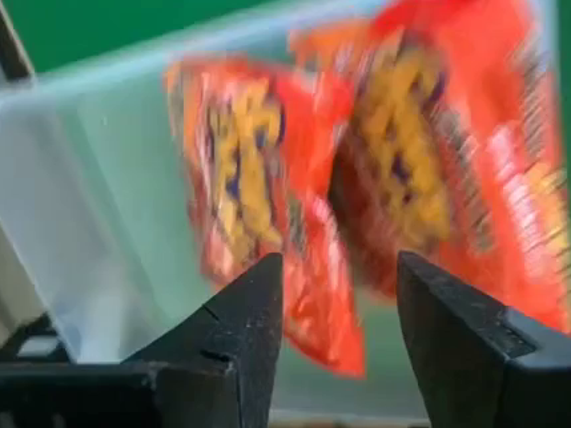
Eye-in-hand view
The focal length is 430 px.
distance camera the surface at <466, 209>
A) 10.6 inches
B) 5.5 inches
B

Is the camera closer to the surface at <517, 8> than to the surface at <5, 410>?
A) No
B) Yes
A

From this vantage point, how far off is the surface at <280, 396>?
A) 10.6 inches
B) 20.6 inches
A

Find the distance between the surface at <332, 277> and the camera.
A) 11.4 inches
B) 5.7 inches
B

how far away is the surface at <501, 410> from the camera in this shot
A) 1.2 inches
B) 2.3 inches
B

What's the depth of the surface at <366, 93> in this frame?
A) 5.7 inches
B) 3.8 inches
C) 8.5 inches
A

